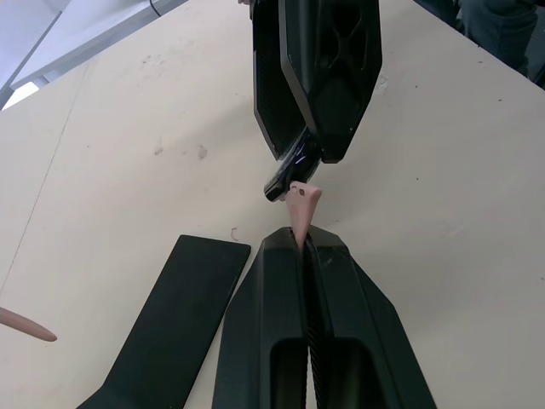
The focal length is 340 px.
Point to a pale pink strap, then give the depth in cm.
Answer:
(301, 200), 9.1 cm

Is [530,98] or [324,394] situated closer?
[324,394]

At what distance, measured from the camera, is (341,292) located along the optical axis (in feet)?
0.21

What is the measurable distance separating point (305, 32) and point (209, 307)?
0.15m

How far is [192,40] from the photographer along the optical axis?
460 mm

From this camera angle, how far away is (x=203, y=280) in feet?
0.66

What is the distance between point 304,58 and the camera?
89mm

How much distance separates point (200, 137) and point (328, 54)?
224mm

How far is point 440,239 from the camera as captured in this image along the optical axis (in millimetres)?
155

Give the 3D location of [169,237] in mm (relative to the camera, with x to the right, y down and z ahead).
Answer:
(-70, 23, 236)

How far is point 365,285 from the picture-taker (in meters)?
0.07

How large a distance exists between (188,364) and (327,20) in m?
0.17

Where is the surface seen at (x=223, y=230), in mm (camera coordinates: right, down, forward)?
(-30, 17, 219)

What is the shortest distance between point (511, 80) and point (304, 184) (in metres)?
0.18

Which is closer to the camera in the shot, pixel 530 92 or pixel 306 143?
pixel 306 143

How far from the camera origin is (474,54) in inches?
8.87

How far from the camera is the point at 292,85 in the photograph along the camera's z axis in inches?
3.82

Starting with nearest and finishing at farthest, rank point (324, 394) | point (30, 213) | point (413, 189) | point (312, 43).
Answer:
point (324, 394), point (312, 43), point (413, 189), point (30, 213)
